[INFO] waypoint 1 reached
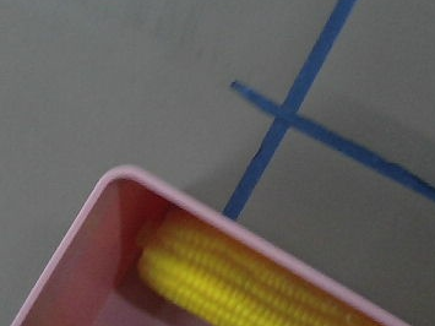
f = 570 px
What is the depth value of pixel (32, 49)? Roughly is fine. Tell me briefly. Depth: 0.37 m.
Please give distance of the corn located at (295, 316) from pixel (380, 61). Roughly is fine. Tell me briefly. Looks like 0.16 m.
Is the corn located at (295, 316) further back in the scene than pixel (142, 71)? No
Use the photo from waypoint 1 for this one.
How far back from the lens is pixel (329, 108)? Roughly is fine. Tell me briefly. Looks like 0.34 m.
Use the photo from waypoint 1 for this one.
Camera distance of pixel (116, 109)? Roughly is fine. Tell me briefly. About 0.36 m.
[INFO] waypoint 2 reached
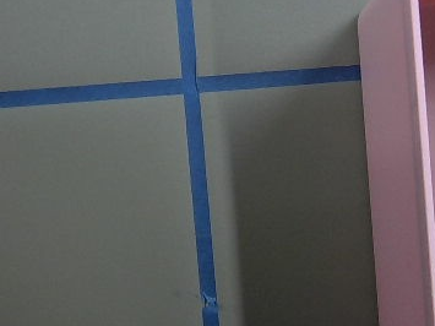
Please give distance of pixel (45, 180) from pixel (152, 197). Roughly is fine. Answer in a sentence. I'd say 0.07 m.
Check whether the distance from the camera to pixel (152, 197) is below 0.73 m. Yes
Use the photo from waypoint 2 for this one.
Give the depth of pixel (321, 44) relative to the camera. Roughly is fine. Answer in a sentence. It's 0.36 m away.
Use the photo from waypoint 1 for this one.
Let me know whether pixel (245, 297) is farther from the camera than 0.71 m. No
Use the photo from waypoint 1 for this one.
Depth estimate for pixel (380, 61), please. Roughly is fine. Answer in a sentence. I'd estimate 0.34 m.
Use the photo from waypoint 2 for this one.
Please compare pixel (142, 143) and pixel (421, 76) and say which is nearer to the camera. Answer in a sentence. That's pixel (421, 76).
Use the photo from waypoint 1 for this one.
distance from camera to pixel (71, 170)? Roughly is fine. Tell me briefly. 0.36 m or so.
